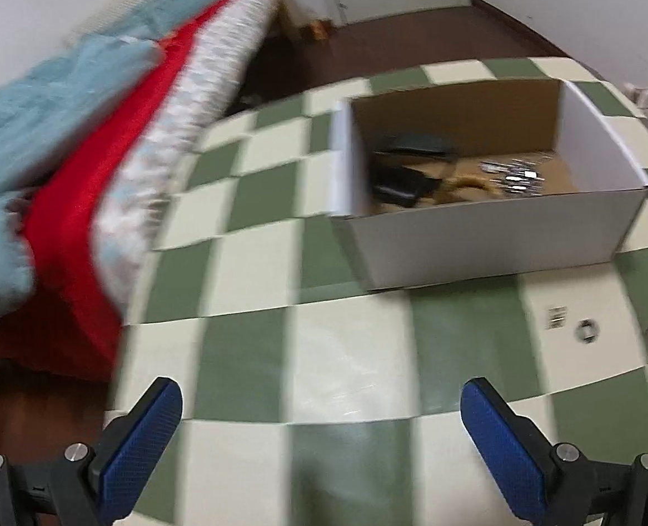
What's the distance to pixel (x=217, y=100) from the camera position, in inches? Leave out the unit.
23.1

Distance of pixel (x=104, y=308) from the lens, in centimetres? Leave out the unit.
36.5

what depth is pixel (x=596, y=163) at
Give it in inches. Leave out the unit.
6.7

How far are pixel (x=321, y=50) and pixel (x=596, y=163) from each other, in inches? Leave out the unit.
73.6

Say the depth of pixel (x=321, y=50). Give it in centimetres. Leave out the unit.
165.0

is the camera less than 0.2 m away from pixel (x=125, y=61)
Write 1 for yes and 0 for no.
0

